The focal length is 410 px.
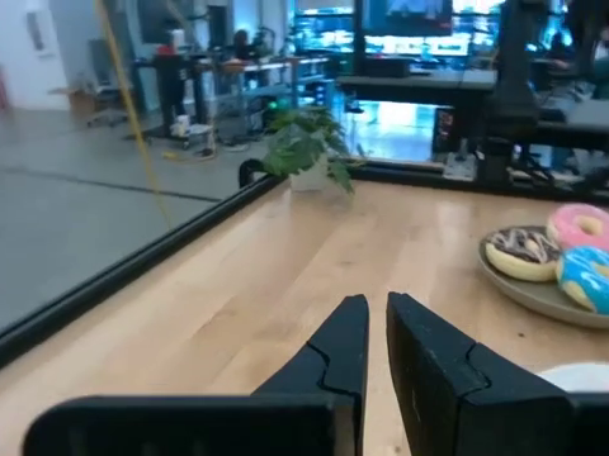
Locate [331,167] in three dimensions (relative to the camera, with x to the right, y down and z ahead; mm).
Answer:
(42, -90, 617)

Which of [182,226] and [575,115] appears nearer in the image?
[182,226]

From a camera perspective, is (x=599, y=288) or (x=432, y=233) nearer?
(x=599, y=288)

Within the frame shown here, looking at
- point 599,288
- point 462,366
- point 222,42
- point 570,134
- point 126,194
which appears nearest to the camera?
point 462,366

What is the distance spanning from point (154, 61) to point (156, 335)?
375.5 centimetres

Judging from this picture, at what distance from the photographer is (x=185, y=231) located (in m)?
0.511

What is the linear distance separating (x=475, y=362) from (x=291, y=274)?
0.377 m

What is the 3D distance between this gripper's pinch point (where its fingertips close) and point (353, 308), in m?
0.017

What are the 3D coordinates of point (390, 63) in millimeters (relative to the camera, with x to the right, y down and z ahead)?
(237, -453, 1119)

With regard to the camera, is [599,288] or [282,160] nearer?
[599,288]

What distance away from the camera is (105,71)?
4194 millimetres

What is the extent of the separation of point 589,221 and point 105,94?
15.328 ft

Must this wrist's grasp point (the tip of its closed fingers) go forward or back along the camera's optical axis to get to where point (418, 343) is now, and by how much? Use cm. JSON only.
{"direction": "back", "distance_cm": 3.3}

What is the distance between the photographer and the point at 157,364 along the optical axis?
1.052 feet

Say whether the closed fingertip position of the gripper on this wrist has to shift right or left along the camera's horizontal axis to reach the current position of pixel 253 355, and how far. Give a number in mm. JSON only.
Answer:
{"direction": "left", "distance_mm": 58}

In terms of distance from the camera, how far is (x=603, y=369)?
0.893 feet

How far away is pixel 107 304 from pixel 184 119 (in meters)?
3.551

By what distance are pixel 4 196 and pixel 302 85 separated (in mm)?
2562

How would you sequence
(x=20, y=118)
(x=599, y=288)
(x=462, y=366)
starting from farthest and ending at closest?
(x=20, y=118)
(x=599, y=288)
(x=462, y=366)

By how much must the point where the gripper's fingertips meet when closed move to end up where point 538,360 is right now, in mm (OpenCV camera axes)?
(166, 84, 199)

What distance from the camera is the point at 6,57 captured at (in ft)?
14.155

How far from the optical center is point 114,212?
2.509m

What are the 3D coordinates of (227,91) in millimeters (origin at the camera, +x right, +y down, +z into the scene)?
(-679, -1220, 3737)

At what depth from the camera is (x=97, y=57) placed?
4.159 m

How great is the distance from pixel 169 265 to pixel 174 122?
351.8cm

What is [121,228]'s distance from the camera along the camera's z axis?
2282mm

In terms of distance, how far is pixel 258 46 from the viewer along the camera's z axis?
3.792 m
